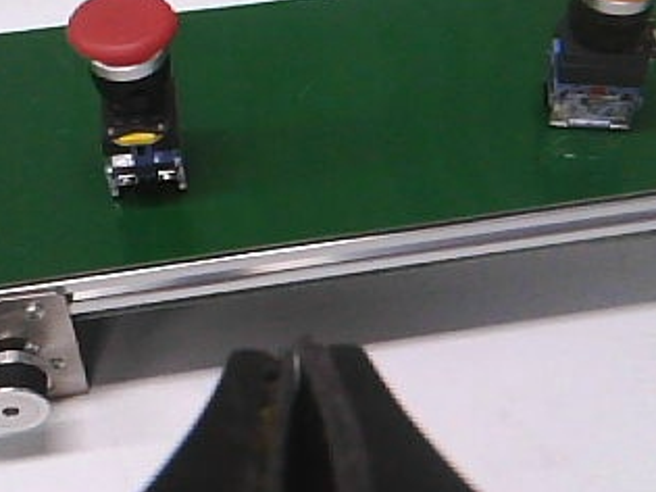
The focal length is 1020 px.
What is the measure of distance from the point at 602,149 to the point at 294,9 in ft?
0.510

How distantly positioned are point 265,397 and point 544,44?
37.4 centimetres

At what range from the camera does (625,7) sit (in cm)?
36.9

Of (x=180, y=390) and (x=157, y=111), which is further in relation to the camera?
(x=180, y=390)

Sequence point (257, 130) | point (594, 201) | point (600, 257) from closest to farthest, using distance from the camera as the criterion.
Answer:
point (594, 201) < point (257, 130) < point (600, 257)

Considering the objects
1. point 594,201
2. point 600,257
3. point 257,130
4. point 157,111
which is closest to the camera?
point 157,111

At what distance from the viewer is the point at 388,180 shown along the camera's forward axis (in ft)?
1.312

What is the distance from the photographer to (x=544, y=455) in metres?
0.401

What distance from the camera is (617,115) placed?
1.343 ft

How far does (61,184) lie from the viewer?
0.400m

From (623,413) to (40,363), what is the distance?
0.228 metres

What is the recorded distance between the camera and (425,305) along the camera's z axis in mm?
447

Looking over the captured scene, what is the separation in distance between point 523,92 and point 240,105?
0.392 feet

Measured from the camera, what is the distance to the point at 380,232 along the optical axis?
0.384 meters

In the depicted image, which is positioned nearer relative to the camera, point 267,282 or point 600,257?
point 267,282

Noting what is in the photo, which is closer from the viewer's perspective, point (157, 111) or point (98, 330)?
point (157, 111)

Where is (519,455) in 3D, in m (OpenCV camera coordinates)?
(0.073, 0.080, 0.401)

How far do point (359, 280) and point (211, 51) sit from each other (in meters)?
0.122

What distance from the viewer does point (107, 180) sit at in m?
0.401

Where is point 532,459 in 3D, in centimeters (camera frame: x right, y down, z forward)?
(7.8, 8.1, 40.0)

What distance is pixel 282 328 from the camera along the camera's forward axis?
1.444 ft

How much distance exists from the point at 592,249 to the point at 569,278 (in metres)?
0.021

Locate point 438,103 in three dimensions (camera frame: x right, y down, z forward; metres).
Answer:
(0.046, -0.060, 0.427)
